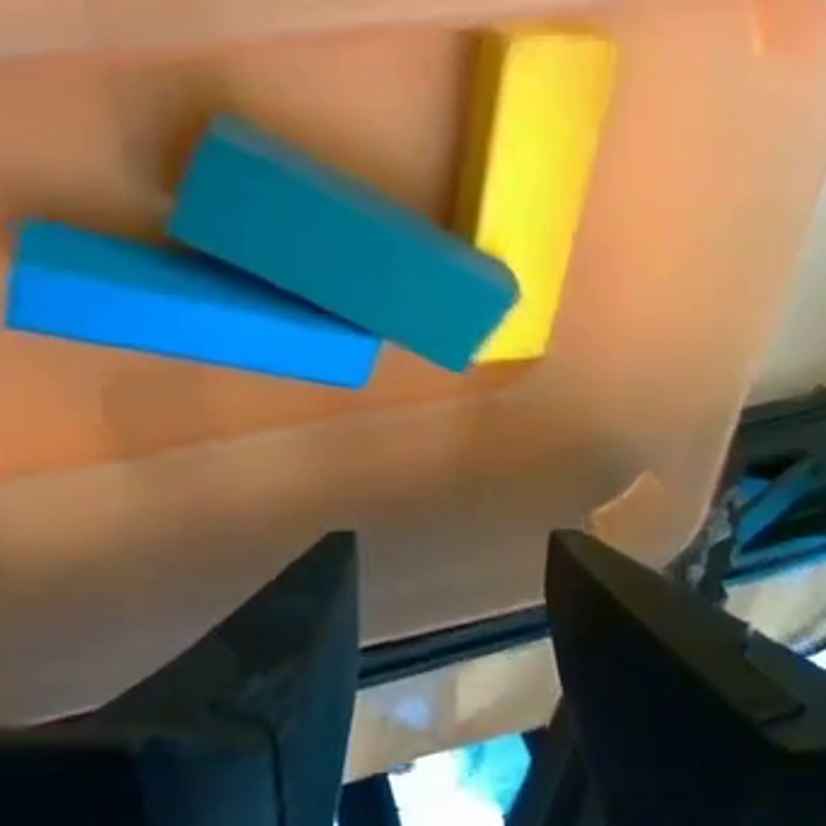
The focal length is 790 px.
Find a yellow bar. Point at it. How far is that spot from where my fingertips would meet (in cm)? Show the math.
Where the fingertips would meet: at (465, 570), depth ≈ 10.9 cm
Yellow bar: at (544, 68), depth ≈ 15.5 cm
Ahead = object depth - fingertip depth = 15.5 - 10.9 = 4.6 cm
Right of the fingertips ≈ 2.0 cm
Down from the fingertips ≈ -9.1 cm
Straight-line distance = √(ahead² + right² + down²) = √(4.6² + 2.0² + (-9.1)²) = 10.4 cm
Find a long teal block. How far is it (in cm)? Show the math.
Position in the image: (276, 213)
Edges: (186, 168), (499, 325)
Span in the image = √((499 - 186)² + (325 - 168)²) = 350 px
Real span ≈ 7.1 cm
Depth = focal length · real span / span in the image = 790 · 7.1 / 350 = 16.0 cm
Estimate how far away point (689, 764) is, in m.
0.073
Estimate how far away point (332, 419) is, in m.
0.217
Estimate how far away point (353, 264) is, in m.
0.160
